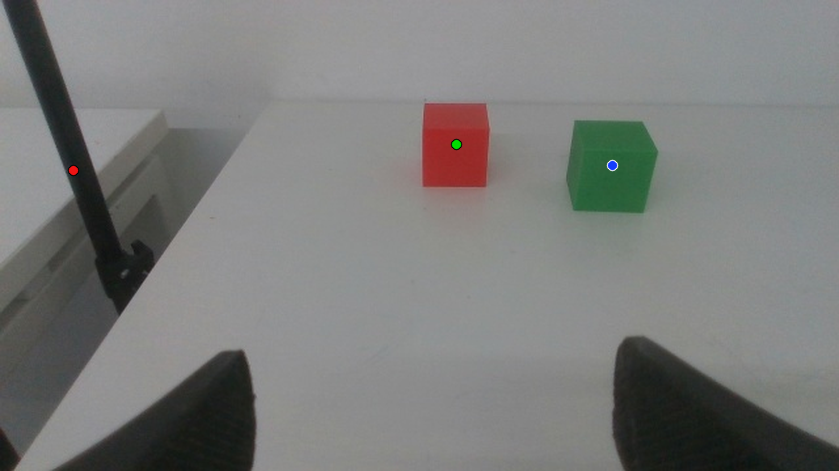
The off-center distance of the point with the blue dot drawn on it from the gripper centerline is 5.2 inches to the right.
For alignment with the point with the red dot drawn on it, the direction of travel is left.
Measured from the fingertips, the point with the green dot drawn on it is 13.7 inches away.
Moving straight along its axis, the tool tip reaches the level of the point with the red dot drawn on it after 12.5 inches.
